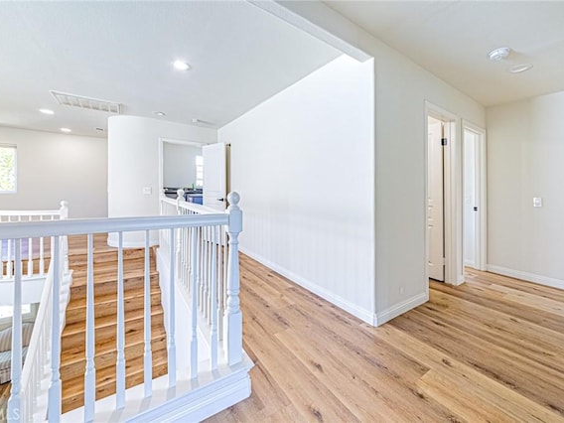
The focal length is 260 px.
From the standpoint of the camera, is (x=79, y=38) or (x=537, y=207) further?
(x=537, y=207)

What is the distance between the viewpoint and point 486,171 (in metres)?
3.78

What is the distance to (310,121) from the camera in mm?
2965

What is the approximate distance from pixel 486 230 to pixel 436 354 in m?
2.83

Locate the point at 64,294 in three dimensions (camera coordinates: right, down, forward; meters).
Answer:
(-2.38, 0.91, 2.81)

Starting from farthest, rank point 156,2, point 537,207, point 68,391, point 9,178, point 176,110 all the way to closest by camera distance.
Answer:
point 9,178 → point 176,110 → point 537,207 → point 68,391 → point 156,2

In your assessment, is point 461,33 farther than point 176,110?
No

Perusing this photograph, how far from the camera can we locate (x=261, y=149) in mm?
3961

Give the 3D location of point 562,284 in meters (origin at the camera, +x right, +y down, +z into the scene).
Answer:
(3.40, 0.88, 3.18)

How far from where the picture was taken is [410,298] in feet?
8.55

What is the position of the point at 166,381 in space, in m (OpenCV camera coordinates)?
(-0.64, 0.94, 1.43)

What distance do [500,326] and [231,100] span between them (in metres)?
3.99

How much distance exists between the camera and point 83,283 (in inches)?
127

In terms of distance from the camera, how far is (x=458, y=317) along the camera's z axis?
7.98 ft

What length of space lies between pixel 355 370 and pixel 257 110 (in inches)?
142

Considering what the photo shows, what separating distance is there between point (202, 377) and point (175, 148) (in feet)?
23.0

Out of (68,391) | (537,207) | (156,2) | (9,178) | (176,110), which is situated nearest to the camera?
(156,2)

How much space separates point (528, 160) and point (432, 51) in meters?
2.27

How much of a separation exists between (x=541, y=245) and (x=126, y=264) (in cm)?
565

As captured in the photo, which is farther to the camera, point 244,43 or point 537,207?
point 537,207

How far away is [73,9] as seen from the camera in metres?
1.89

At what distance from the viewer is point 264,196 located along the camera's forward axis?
391cm

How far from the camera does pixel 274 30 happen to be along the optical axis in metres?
2.14
